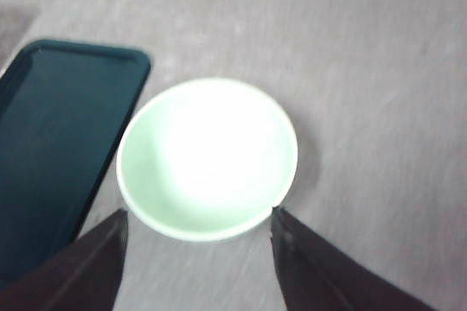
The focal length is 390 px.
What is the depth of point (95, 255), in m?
0.094
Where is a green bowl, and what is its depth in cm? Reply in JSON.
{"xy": [208, 153], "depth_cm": 35.5}
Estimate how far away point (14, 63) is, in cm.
44.2
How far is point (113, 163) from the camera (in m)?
0.361
